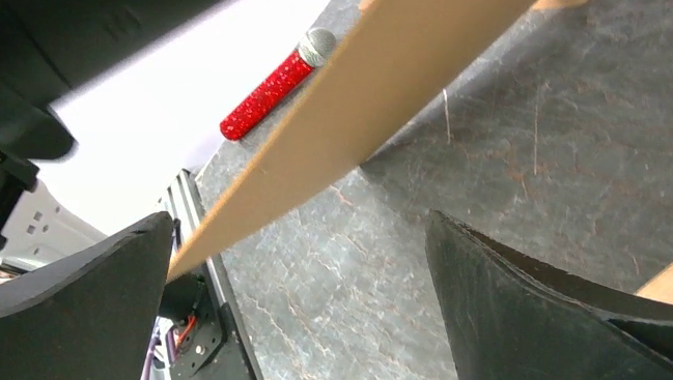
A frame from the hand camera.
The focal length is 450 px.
[INFO] the surface at 367,186 depth (from camera) (cm): 47
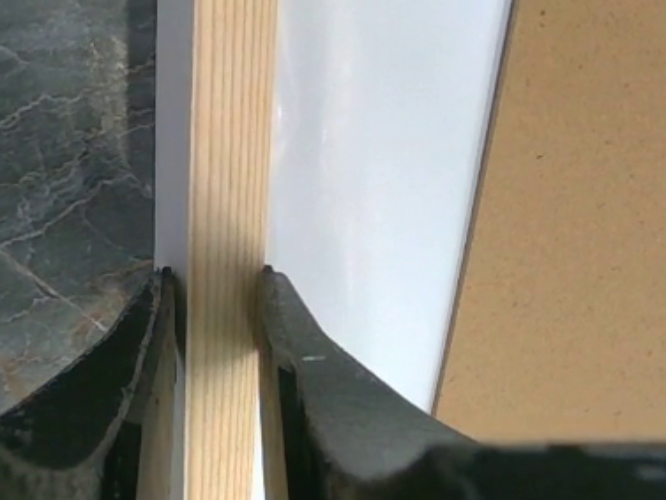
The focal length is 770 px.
[INFO] the surface at 500,80 depth (from camera) (cm): 17
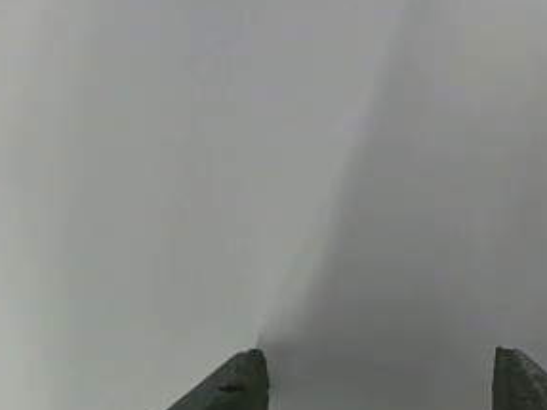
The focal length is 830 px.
[INFO] the surface at 443,140 depth (from camera) (cm): 15
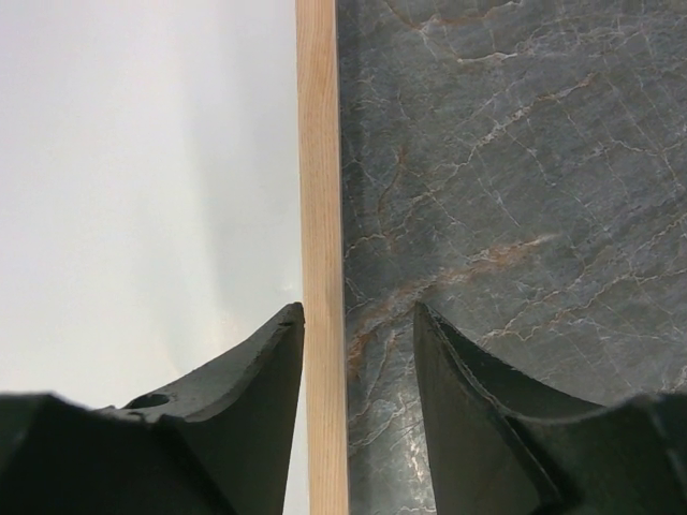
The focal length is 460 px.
[INFO] the surface at 237,377 depth (from camera) (cm): 9
